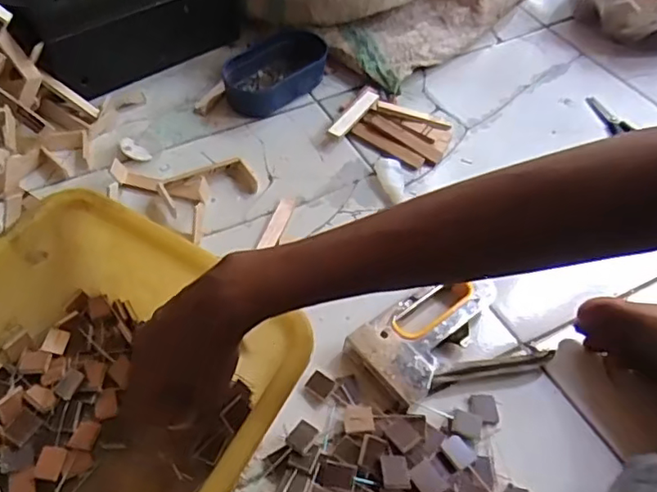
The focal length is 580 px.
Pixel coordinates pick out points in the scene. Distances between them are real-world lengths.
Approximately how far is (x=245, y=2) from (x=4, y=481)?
0.631 m

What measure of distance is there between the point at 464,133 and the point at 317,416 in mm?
420

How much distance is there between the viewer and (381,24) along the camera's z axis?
33.50 inches

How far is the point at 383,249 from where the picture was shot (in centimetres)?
35.9

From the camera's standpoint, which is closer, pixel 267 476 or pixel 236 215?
pixel 267 476

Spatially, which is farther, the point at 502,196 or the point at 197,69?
the point at 197,69

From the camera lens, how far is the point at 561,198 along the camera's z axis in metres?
0.335

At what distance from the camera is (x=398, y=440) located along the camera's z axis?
1.635ft

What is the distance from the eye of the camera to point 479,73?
0.834 m

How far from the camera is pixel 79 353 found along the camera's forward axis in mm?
503

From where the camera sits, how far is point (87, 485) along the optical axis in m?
0.449

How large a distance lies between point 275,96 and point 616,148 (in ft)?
1.604

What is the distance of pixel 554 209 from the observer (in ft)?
1.109

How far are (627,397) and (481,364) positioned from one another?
12.5 centimetres

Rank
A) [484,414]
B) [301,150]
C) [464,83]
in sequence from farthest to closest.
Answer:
[464,83] → [301,150] → [484,414]

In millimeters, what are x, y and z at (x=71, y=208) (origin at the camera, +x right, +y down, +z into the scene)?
(-224, -33, 482)

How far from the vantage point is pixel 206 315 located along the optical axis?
1.238 feet

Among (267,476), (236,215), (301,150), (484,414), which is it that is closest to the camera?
(267,476)

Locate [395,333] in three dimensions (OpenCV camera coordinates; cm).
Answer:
(5.7, 7.7, 54.5)

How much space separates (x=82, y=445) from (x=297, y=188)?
1.157 ft

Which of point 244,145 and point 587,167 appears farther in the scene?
point 244,145

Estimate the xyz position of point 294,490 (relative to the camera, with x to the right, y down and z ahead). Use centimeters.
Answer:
(-3.0, 19.2, 47.4)

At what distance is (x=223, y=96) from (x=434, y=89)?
280 mm
